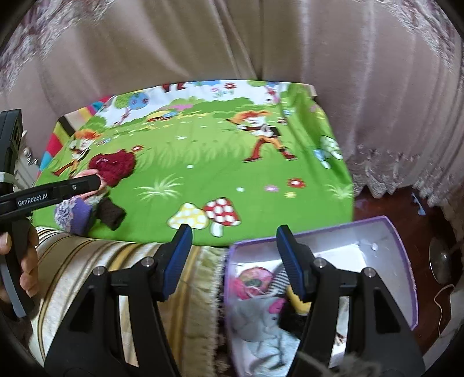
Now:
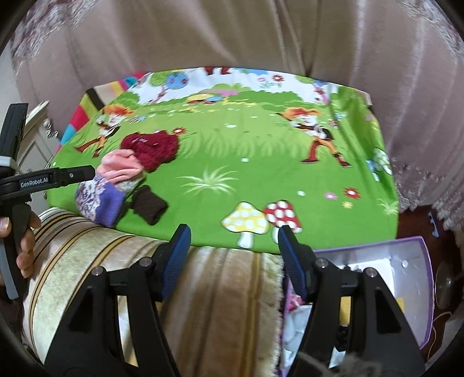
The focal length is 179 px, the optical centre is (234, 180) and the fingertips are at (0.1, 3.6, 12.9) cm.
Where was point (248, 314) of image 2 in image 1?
[178, 295]
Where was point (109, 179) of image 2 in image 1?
[79, 196]
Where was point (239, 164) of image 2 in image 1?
[184, 171]
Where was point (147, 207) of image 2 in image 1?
[108, 215]
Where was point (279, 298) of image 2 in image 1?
[216, 285]
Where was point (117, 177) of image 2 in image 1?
[85, 193]
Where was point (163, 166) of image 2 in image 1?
[123, 180]
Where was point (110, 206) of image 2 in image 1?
[81, 218]
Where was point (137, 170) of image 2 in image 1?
[101, 186]
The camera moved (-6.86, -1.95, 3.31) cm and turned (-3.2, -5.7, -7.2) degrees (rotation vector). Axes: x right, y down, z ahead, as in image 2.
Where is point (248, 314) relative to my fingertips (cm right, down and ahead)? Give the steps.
Match in image 1: (178, 295)
Lens distortion: too large to triangulate
Estimated depth ~ 12.7 cm
Right of the camera ~ 1.3 cm
Down from the camera ~ 12.1 cm
From the fingertips = (right, down, depth) - fingertips = (1.3, 12.1, 12.7) - (0.1, 3.6, 12.9) = (1.2, 8.5, -0.2) cm
Is that point where the fingertips would close? no
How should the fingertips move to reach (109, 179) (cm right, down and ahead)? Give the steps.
Match in image 1: (79, 196)
Lens distortion: too large to triangulate
Estimated depth ~ 25.2 cm
Right of the camera ~ -21.3 cm
Down from the camera ~ 0.0 cm
From the fingertips = (right, down, depth) - fingertips = (-21.3, 0.0, 25.2) - (0.1, 3.6, 12.9) = (-21.4, -3.6, 12.3) cm
Is that point where the fingertips would close? no
